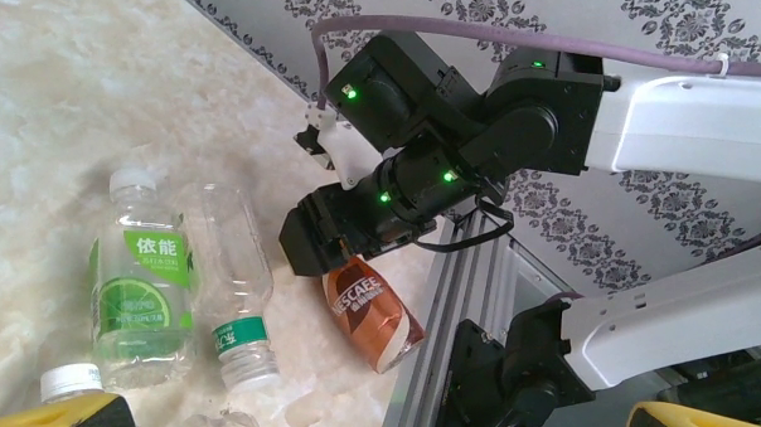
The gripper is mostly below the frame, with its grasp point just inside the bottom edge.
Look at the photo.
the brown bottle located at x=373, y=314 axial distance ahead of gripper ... 0.296 m.
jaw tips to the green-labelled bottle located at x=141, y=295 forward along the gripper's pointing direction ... 0.199 m.
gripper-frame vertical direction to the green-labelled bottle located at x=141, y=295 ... Down.
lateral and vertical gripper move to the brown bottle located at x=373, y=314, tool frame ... 0.004 m to the left / 0.177 m down.
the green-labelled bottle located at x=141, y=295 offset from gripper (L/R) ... 0.152 m to the left.
